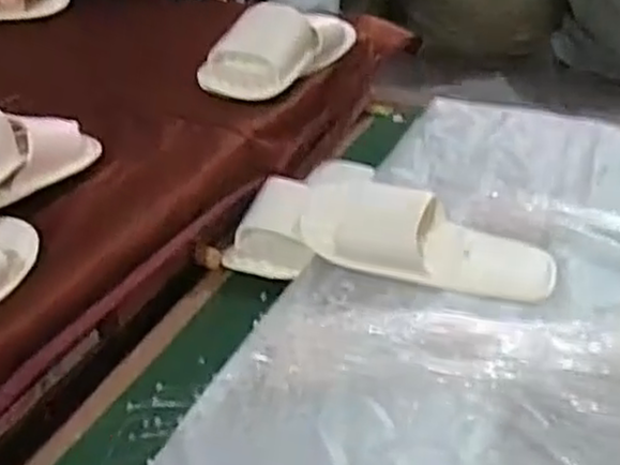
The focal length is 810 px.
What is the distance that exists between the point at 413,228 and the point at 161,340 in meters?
0.24

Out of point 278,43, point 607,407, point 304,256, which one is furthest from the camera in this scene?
point 278,43

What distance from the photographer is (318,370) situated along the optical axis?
631mm

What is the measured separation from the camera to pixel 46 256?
59.8cm

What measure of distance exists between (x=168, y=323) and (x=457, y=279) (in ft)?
0.86

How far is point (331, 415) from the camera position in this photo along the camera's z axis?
1.976 feet

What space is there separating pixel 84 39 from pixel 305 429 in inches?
30.78

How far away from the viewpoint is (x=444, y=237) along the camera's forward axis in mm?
769

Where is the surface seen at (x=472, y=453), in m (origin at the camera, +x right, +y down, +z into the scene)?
(0.116, 0.158, 0.583)

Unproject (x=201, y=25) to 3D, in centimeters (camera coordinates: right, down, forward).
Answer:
(-16.7, -32.0, 123.4)

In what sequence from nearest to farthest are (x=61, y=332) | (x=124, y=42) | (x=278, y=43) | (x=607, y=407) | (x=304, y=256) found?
(x=61, y=332) < (x=607, y=407) < (x=304, y=256) < (x=278, y=43) < (x=124, y=42)

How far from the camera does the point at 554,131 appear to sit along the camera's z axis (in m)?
1.04

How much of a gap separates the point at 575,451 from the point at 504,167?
1.453ft

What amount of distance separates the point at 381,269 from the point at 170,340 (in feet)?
0.65

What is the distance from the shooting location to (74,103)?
1171mm

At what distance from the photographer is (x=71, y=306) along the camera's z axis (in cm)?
57.4

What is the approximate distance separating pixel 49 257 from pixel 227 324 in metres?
0.17

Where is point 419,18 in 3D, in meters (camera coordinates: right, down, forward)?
(0.386, -0.756, 2.849)

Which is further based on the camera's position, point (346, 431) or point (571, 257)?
point (571, 257)

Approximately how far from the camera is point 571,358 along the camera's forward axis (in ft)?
2.18

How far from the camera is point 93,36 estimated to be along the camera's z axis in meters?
1.17

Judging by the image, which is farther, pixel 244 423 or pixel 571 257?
pixel 571 257

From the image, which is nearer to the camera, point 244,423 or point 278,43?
point 244,423
